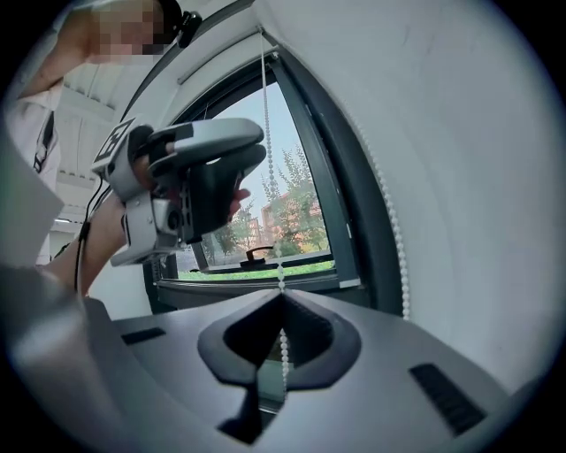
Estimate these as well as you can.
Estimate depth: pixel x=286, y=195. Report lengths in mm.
466 millimetres
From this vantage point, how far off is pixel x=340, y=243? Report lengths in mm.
196 millimetres
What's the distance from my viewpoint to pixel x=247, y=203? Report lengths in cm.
52.9 centimetres
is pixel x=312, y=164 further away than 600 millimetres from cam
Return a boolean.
false
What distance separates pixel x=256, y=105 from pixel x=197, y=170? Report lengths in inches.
22.2 inches
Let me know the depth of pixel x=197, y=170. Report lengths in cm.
13.2 centimetres
